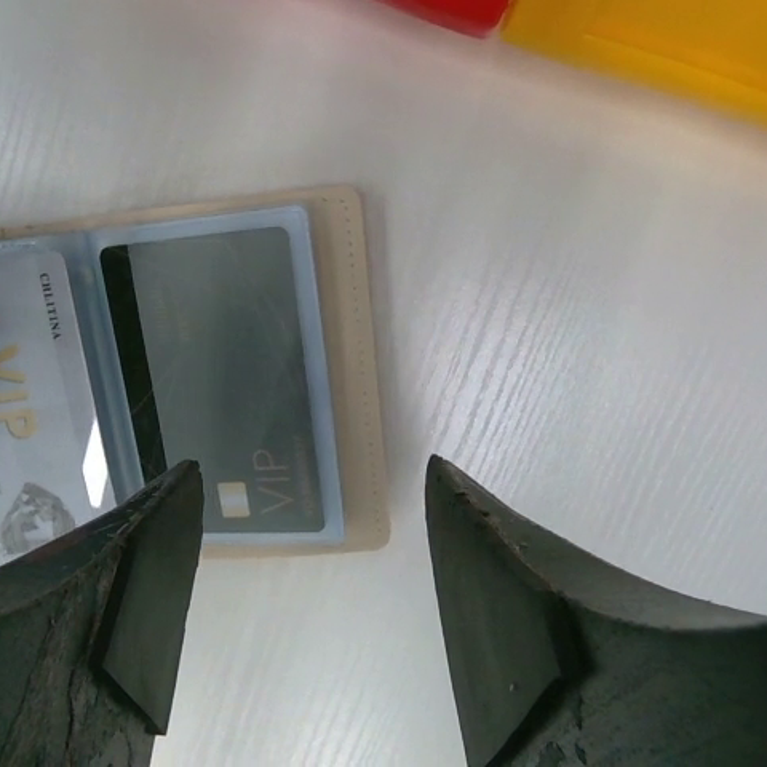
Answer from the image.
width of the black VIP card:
53 mm
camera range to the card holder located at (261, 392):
187 mm
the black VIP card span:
91 mm
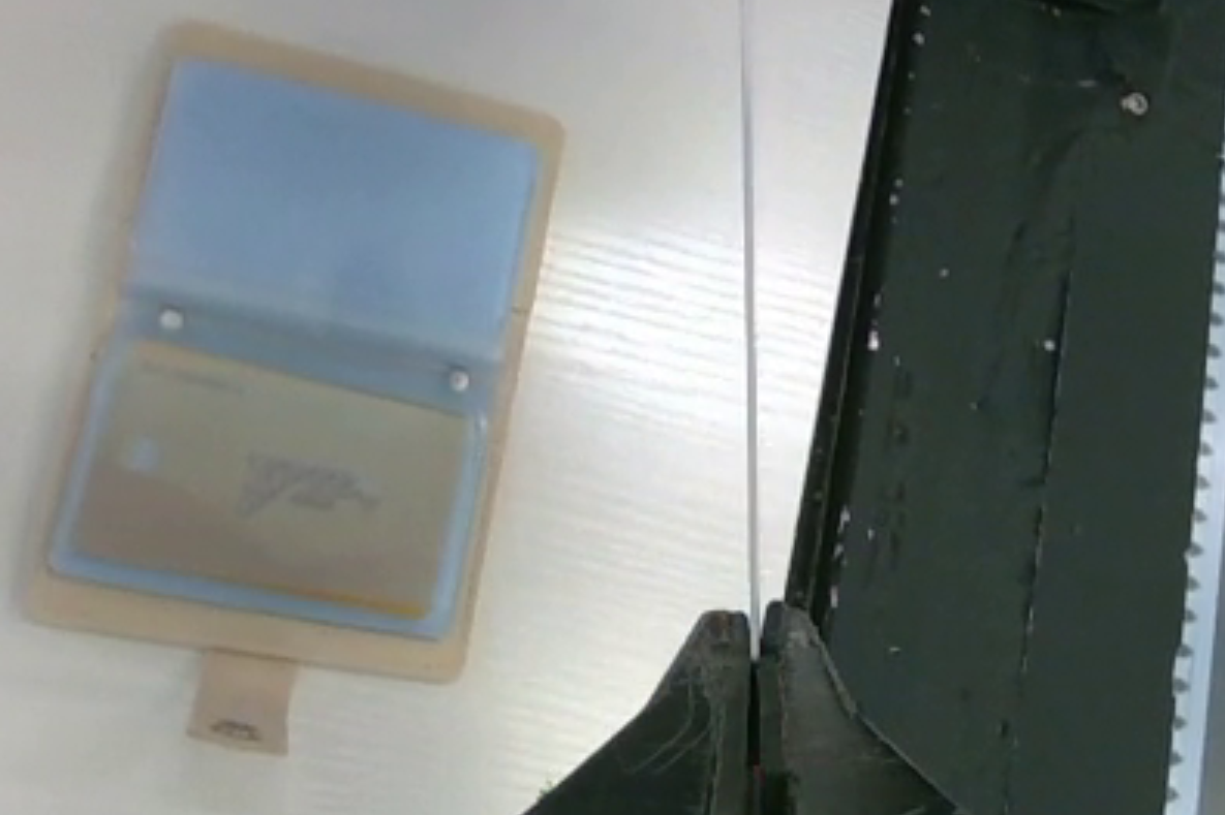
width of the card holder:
101 mm
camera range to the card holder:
306 mm
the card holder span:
160 mm
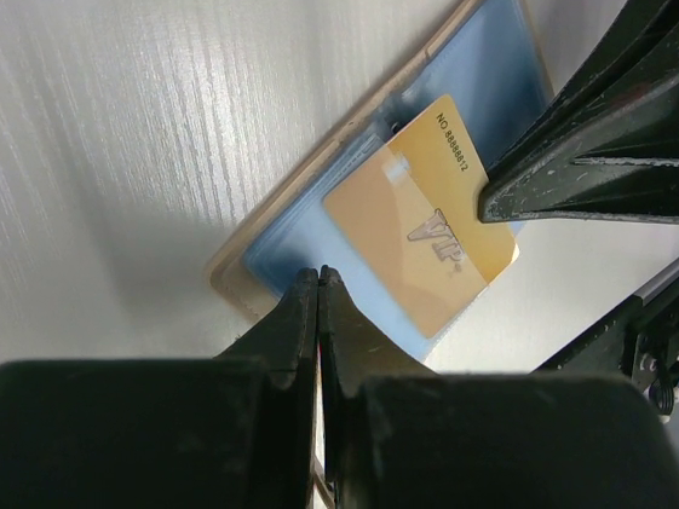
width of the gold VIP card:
55 mm
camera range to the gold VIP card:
163 mm
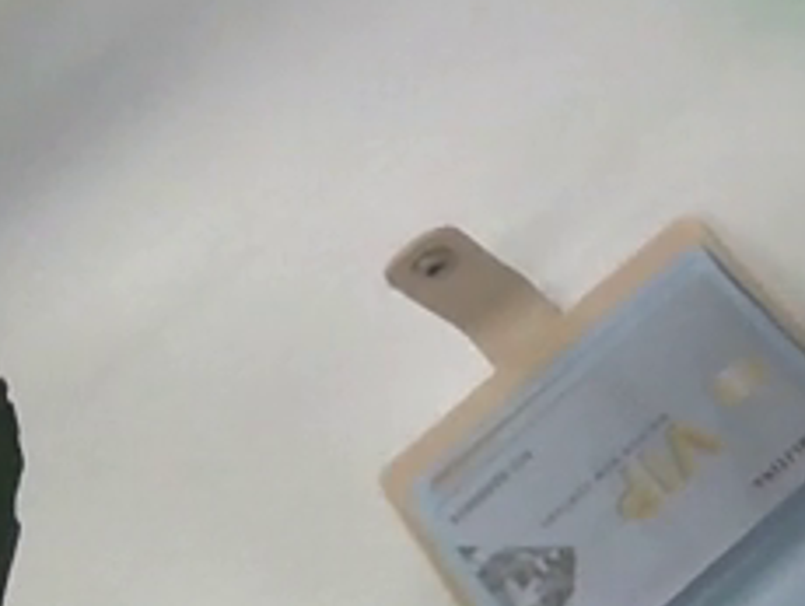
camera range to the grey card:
314 mm
